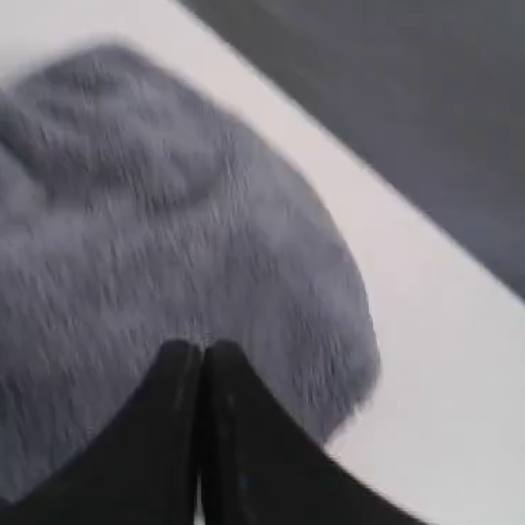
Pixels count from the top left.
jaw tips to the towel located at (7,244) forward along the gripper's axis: 8.0 centimetres
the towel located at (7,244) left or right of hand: left
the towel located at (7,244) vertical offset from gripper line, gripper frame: 0.3 centimetres up
